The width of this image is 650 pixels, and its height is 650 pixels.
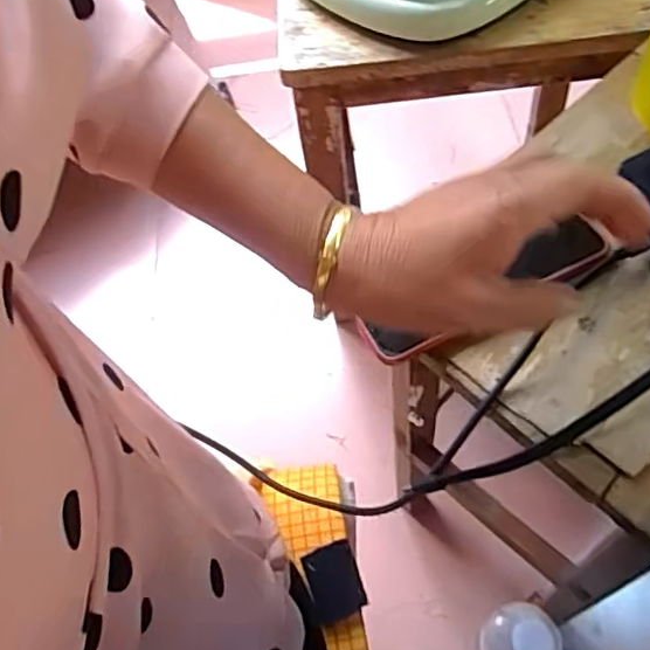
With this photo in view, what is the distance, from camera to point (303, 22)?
589mm

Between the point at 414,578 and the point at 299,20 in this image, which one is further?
the point at 414,578

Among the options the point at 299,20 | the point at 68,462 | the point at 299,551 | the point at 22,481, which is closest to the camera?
the point at 22,481

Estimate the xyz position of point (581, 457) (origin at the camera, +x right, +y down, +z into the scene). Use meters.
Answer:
(0.138, 0.070, 0.356)

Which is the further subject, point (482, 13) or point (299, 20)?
point (299, 20)

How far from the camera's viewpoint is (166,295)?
1.121 m

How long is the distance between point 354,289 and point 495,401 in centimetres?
14.1

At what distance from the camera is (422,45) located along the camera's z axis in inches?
21.50

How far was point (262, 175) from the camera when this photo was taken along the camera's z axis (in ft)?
0.935

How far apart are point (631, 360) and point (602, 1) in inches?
14.13

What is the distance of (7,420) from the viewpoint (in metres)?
0.195

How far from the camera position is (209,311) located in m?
1.130

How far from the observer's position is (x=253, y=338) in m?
1.132

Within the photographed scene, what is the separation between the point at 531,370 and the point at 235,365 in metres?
0.787

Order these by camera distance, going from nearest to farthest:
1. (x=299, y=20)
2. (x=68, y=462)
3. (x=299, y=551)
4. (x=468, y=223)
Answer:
(x=68, y=462), (x=468, y=223), (x=299, y=551), (x=299, y=20)

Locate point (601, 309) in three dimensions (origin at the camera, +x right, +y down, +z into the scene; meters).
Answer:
(0.167, -0.010, 0.395)

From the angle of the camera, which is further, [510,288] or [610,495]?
[610,495]

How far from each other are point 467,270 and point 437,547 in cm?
58.6

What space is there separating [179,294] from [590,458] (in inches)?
34.20

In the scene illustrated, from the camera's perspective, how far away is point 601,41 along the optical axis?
54.0 centimetres

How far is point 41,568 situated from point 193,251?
3.110 feet

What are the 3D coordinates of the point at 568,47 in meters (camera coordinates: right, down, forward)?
(0.208, -0.237, 0.545)

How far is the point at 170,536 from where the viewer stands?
0.342m
